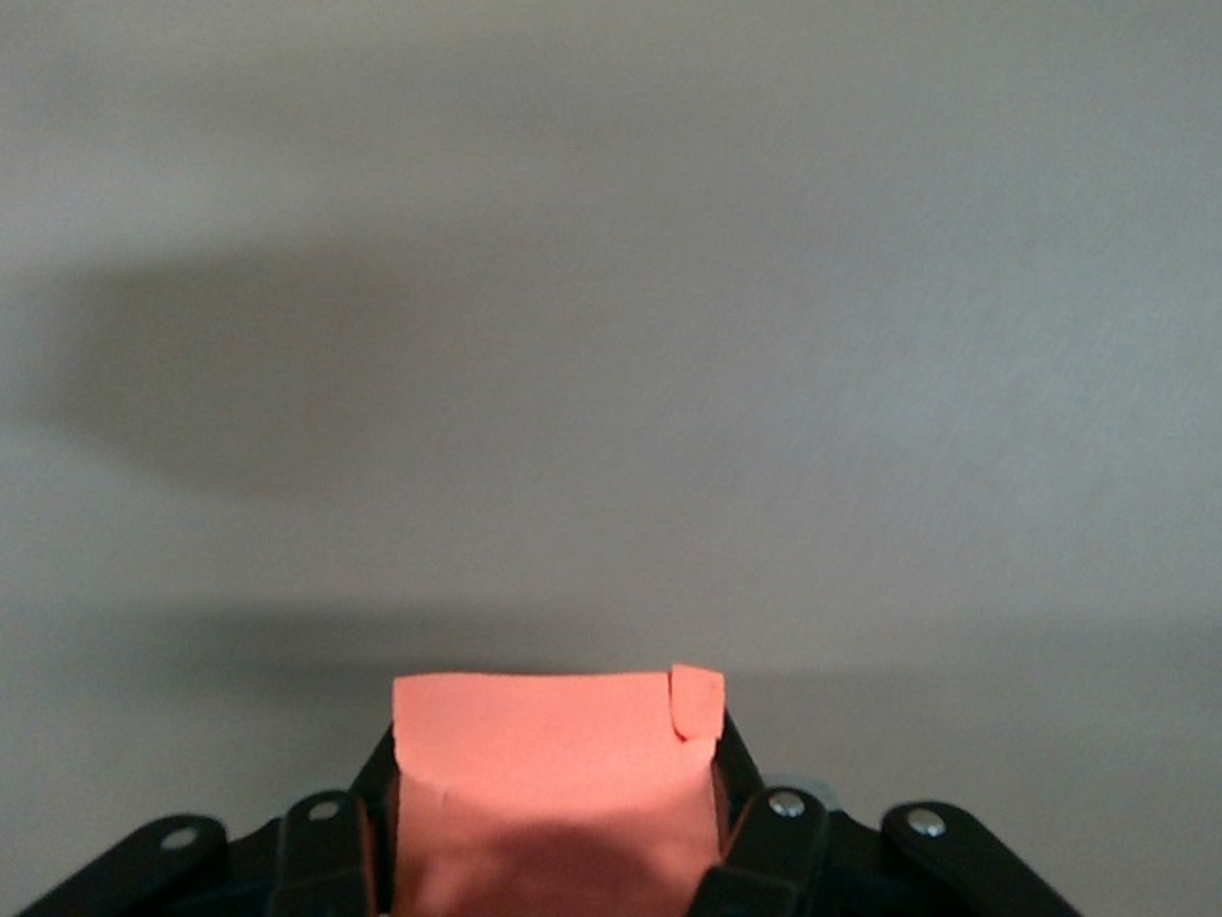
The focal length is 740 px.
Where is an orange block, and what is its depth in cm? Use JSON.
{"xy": [558, 797], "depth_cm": 12.1}
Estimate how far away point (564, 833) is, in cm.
11.9
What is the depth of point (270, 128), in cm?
28.7
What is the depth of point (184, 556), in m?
0.280
